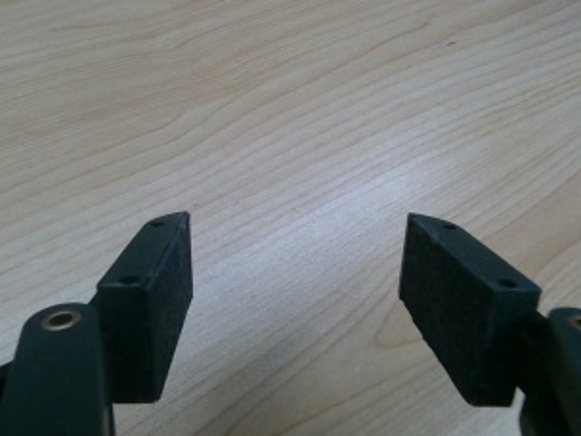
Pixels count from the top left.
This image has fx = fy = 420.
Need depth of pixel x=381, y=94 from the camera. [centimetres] roughly 21.1cm
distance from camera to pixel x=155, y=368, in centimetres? roughly 7.2cm
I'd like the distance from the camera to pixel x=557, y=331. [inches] roughly 2.6in
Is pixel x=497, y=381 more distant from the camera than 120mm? no
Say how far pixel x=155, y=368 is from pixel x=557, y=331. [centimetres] roughly 6.6cm
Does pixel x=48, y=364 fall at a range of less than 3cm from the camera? no
